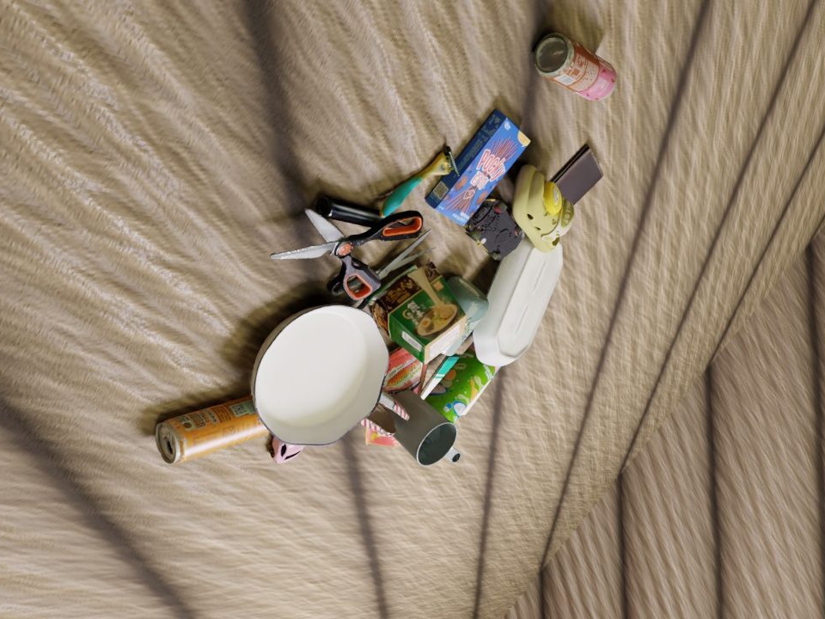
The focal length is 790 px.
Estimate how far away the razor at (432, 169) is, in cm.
102.0
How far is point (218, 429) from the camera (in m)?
1.016
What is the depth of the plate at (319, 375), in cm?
107.6
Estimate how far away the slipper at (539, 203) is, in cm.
121.7
